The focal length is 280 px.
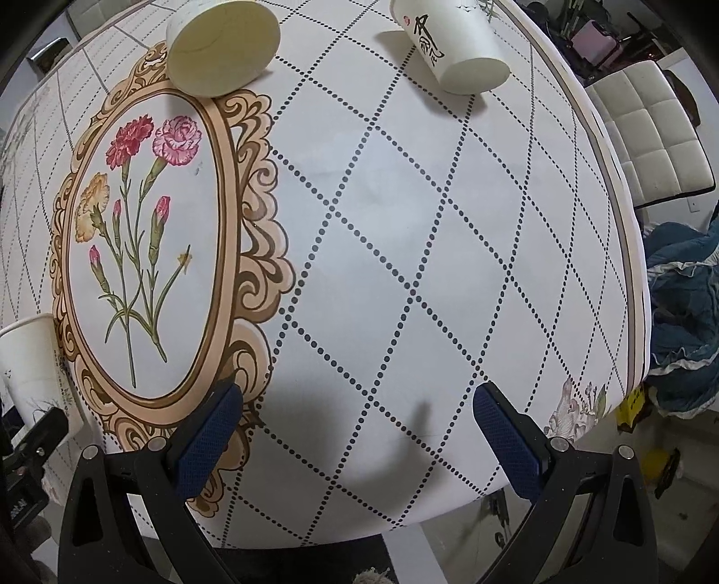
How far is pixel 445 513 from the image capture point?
6.30 inches

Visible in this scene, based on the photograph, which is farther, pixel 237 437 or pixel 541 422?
pixel 541 422

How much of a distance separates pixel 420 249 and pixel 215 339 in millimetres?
127

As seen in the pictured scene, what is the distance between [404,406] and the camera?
0.503 feet

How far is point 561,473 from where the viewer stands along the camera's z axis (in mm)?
48

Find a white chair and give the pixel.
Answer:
(647, 138)

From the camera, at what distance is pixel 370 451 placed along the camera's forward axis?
0.151m

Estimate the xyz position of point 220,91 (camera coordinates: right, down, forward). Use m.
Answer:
(-0.094, -0.145, 0.130)

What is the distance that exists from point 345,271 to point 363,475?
0.415 feet

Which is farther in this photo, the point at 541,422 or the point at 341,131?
the point at 541,422

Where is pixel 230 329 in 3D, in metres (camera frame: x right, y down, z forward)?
(-0.071, 0.014, 0.141)

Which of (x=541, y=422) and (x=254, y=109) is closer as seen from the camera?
(x=254, y=109)

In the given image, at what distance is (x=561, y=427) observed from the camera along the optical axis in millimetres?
171

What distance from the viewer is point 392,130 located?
15.0 centimetres

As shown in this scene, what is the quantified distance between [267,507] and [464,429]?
145mm

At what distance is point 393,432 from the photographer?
0.153 meters

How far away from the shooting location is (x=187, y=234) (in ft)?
0.448

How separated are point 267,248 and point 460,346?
125 millimetres
